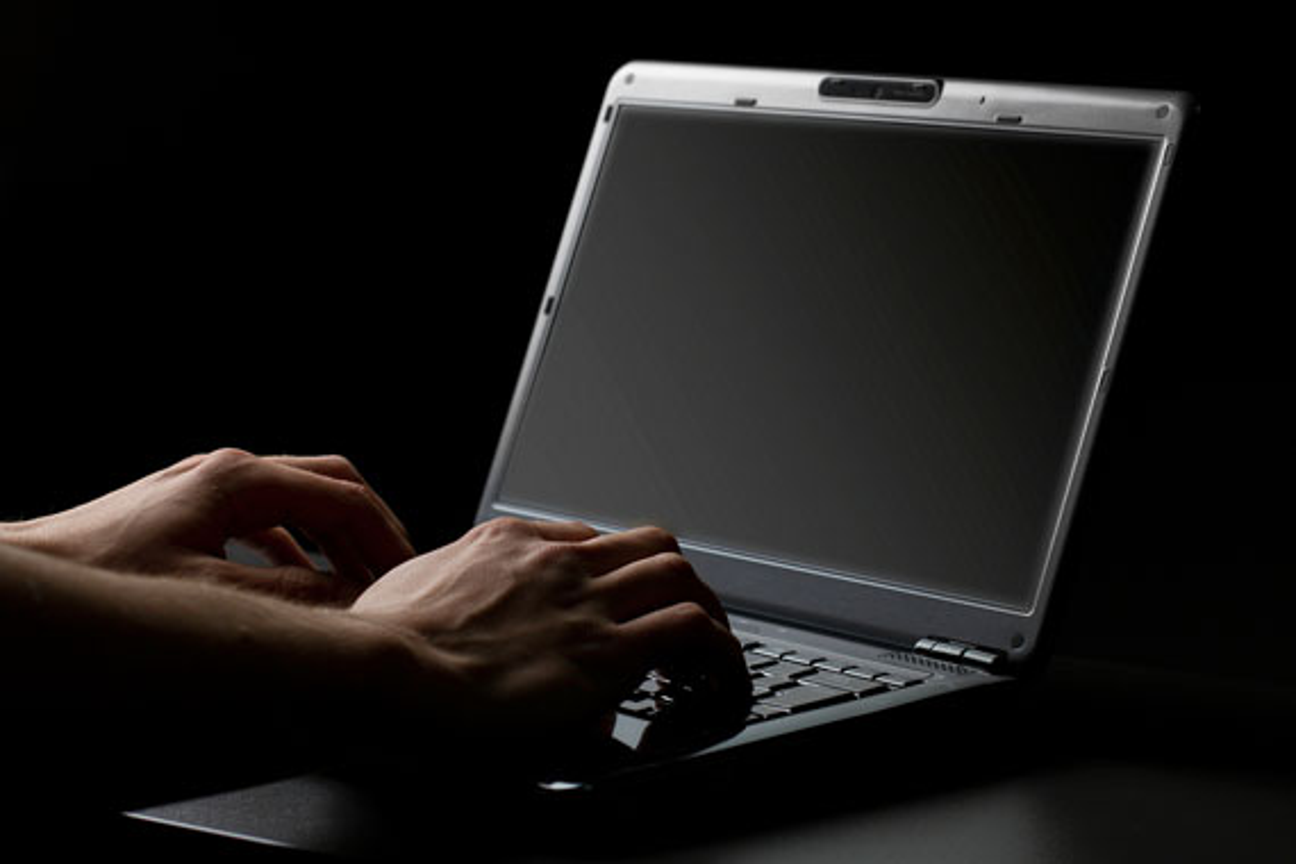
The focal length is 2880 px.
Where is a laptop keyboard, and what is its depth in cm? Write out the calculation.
Location: (783, 683)
Opposite edges: (621, 703), (928, 674)
Size in the image = sqrt((928 - 621)^2 + (703 - 674)^2) = 308 px
Physical size: about 11.3 cm
Distance from the camera = focal length * physical size / size in the image = 2880 * 11.3 / 308 = 105.7 cm
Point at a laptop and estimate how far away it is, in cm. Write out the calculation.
Location: (833, 371)
Opposite edges: (596, 781), (978, 89)
Size in the image = sqrt((978 - 596)^2 + (781 - 89)^2) = 790 px
Physical size: about 32.9 cm
Distance from the camera = focal length * physical size / size in the image = 2880 * 32.9 / 790 = 119.9 cm
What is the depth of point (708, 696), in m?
0.999
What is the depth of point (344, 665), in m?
0.900
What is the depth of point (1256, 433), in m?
1.281
